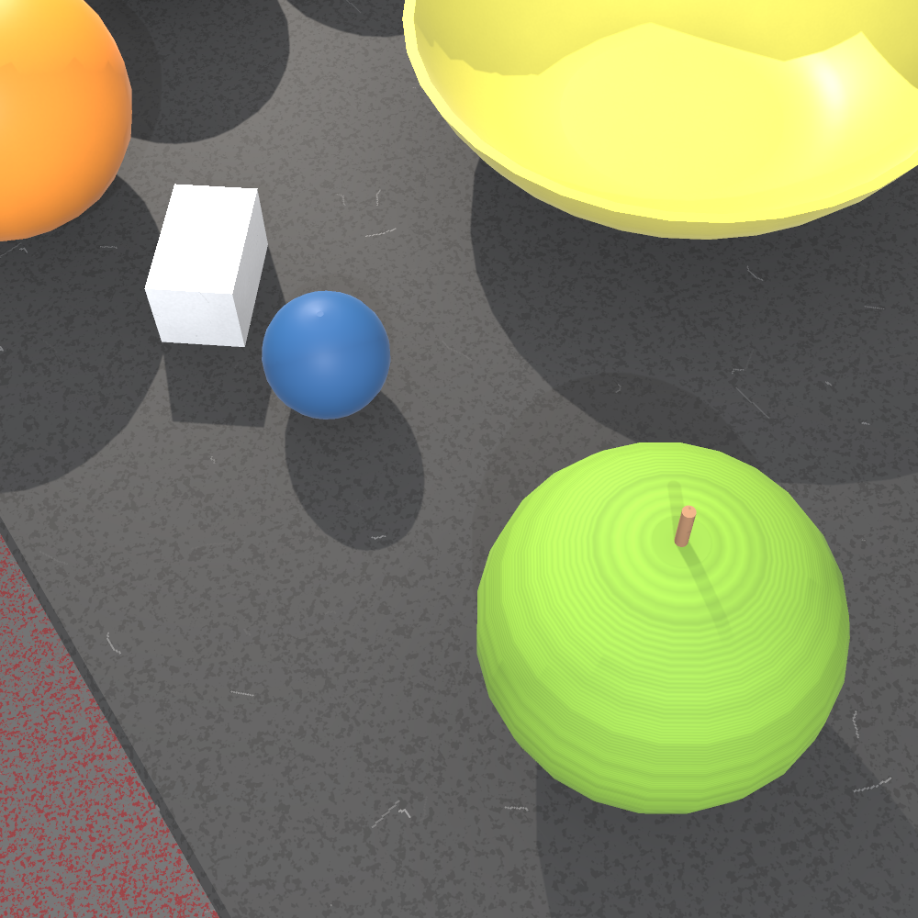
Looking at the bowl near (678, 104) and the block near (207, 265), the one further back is the bowl.
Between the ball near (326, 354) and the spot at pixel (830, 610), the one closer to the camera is the spot at pixel (830, 610).
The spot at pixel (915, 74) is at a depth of 36.3 centimeters.
